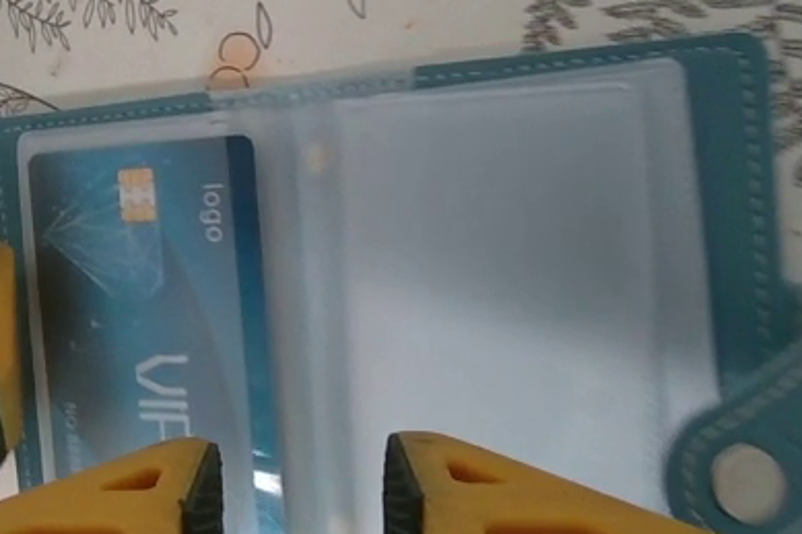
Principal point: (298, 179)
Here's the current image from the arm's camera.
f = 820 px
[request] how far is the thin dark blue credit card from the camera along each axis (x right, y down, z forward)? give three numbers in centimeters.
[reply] (-3.2, 1.9, 16.9)
